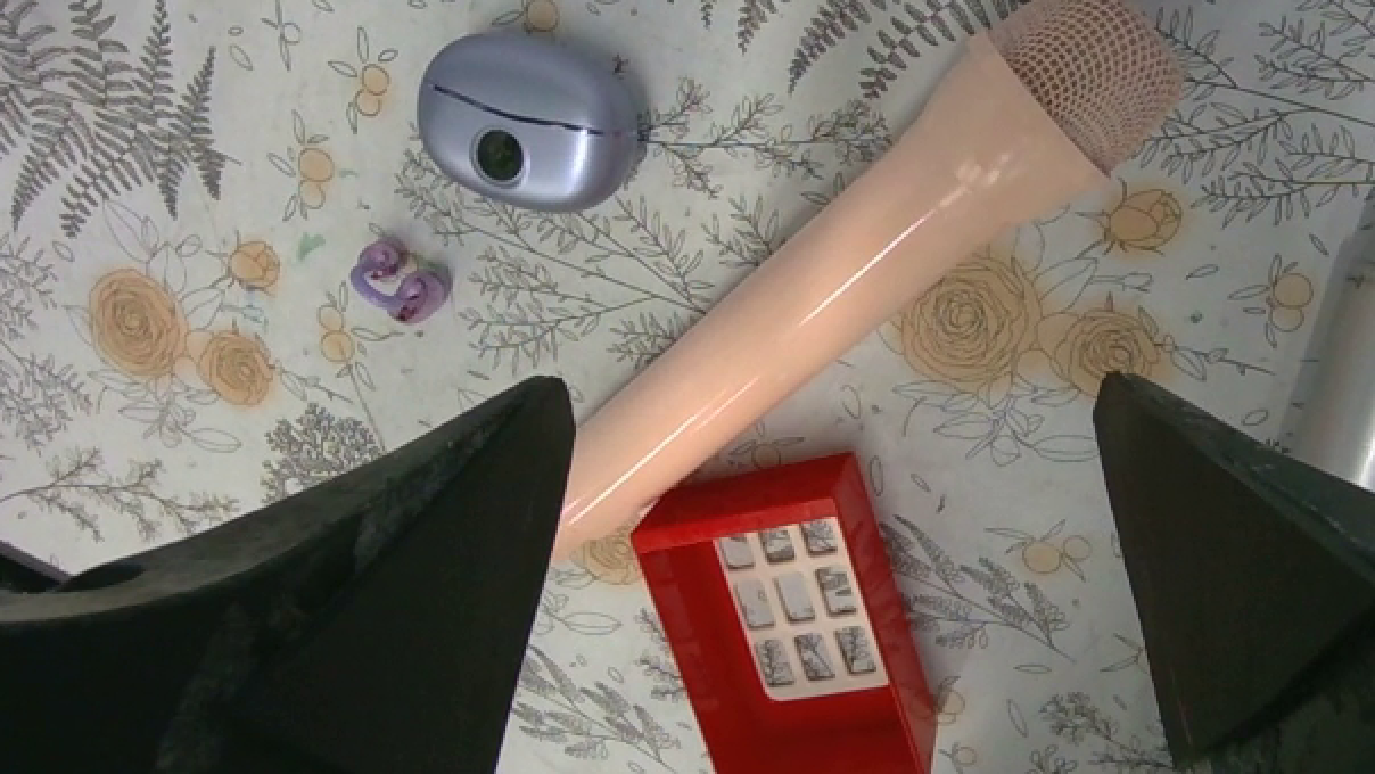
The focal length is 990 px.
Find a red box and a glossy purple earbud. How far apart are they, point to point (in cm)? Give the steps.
Red box: at (818, 736), depth ≈ 31.7 cm
Glossy purple earbud: at (415, 297), depth ≈ 30.4 cm
Gap across the image ≈ 18.9 cm
Depth gap = 31.7 - 30.4 = 1.3 cm
Distance = √(gap across the image² + depth gap²) = √(18.9² + 1.3²) = 18.9 cm
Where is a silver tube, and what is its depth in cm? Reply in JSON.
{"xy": [1369, 413], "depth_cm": 24.2}
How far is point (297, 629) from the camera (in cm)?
7.5
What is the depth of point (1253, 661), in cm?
9.5
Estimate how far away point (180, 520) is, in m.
0.359
